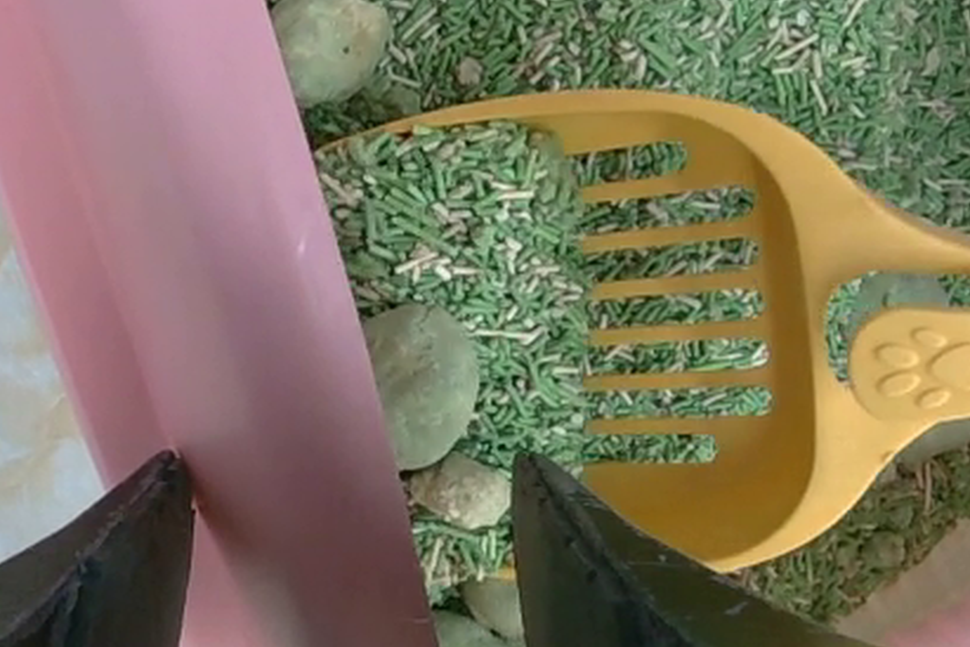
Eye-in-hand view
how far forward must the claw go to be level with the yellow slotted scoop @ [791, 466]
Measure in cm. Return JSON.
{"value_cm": 1.9}
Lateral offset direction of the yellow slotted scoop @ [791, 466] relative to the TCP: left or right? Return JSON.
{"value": "right"}
